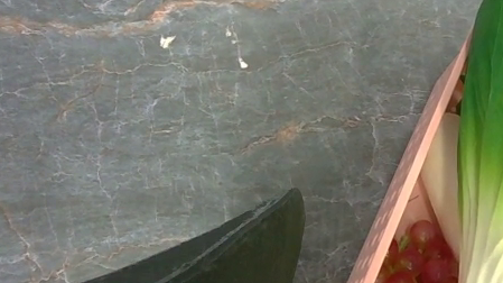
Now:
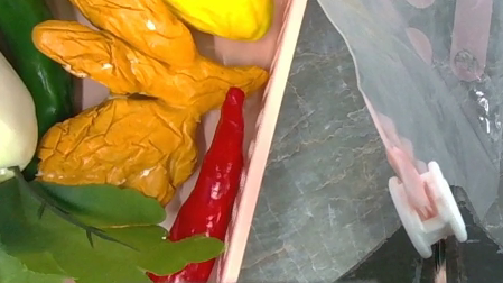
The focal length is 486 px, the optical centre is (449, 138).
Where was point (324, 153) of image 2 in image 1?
out of view
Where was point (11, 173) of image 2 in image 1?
out of view
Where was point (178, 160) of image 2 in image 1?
out of view
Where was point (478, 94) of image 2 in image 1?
out of view
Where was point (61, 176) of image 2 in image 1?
out of view
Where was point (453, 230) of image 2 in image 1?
moved
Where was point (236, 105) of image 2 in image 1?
out of view
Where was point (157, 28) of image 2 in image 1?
out of view
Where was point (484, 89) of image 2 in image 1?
out of view
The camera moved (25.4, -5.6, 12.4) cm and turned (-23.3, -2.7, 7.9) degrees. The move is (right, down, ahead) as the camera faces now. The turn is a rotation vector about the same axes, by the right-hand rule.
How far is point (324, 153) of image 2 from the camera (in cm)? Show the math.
Same point in image 1: out of view, so can't triangulate
Depth by eye ≈ 29.1 cm
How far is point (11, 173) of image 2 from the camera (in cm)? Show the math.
Same point in image 1: out of view, so can't triangulate
Depth by eye ≈ 20.6 cm
